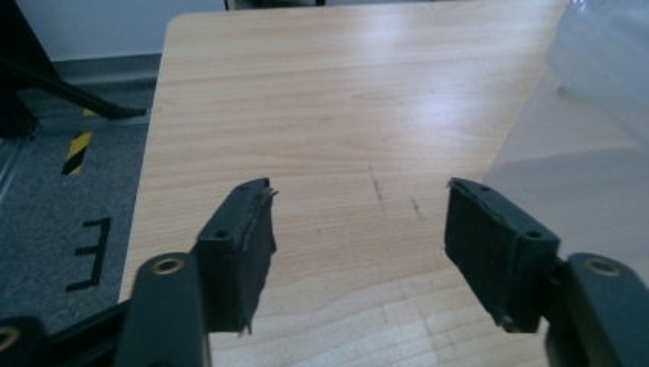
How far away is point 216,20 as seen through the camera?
361mm

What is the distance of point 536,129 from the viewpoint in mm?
178

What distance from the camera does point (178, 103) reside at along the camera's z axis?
0.266 m

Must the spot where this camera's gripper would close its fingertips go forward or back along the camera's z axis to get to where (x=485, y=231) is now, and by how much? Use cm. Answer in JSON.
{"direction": "back", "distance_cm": 3.1}

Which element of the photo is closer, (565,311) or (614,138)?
(565,311)

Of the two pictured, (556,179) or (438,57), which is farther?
(438,57)

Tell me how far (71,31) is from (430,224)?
4.833 ft

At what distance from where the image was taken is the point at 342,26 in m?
0.364

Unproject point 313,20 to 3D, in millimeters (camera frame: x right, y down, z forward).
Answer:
(-14, -182, 371)

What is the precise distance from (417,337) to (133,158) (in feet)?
3.576

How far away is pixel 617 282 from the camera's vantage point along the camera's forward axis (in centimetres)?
6.0

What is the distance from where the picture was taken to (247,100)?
0.897ft

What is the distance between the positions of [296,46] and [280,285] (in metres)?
0.248

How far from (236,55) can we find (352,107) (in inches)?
5.14

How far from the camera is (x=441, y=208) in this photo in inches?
8.24

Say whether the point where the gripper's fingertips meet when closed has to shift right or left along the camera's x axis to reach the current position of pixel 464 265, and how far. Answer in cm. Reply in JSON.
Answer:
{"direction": "right", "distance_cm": 3.0}

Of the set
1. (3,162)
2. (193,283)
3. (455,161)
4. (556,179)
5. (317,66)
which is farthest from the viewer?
(3,162)

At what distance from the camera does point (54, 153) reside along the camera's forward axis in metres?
1.030

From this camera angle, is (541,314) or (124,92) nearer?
(541,314)

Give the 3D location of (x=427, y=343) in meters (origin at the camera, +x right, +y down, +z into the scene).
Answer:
(0.049, 0.076, 0.157)

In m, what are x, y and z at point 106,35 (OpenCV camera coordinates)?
(-0.798, -0.537, 1.202)

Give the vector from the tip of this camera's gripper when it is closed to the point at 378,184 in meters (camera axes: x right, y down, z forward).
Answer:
(0.026, -0.007, 0.107)

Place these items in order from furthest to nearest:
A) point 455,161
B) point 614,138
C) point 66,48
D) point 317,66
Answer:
point 66,48 → point 317,66 → point 455,161 → point 614,138

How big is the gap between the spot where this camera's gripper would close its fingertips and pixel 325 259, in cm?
7.9

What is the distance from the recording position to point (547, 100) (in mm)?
169

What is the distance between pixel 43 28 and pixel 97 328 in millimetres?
1532

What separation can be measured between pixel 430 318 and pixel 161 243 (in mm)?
149
